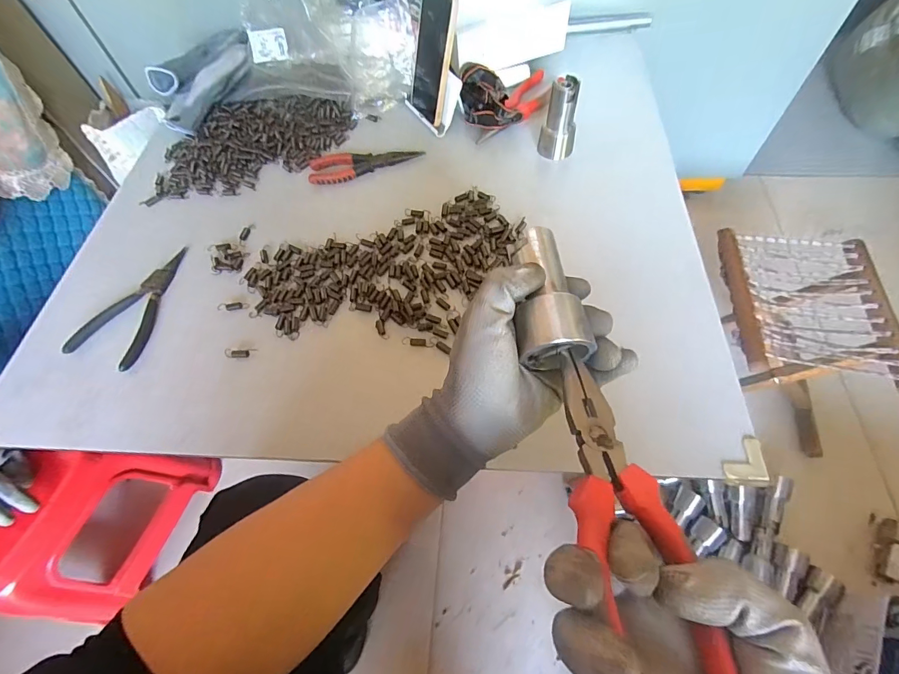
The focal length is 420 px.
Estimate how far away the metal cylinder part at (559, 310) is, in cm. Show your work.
Edge pixels: (530, 227), (558, 368)
Real span across the view ≈ 10.0 cm
Span in pixels = √((558 - 530)² + (368 - 227)²) = 144 px
Distance = focal length × real span / span in pixels = 420 × 10.0 / 144 = 29.2 cm
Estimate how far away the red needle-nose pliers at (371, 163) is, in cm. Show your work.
Edge pixels: (310, 173), (424, 154)
Real span across the view ≈ 16.4 cm
Span in pixels = √((424 - 310)² + (173 - 154)²) = 116 px
Distance = focal length × real span / span in pixels = 420 × 16.4 / 116 = 59.4 cm
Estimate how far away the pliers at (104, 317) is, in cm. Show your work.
Edge pixels: (61, 348), (187, 251)
Real span across the view ≈ 19.3 cm
Span in pixels = √((187 - 61)² + (348 - 251)²) = 159 px
Distance = focal length × real span / span in pixels = 420 × 19.3 / 159 = 51.0 cm
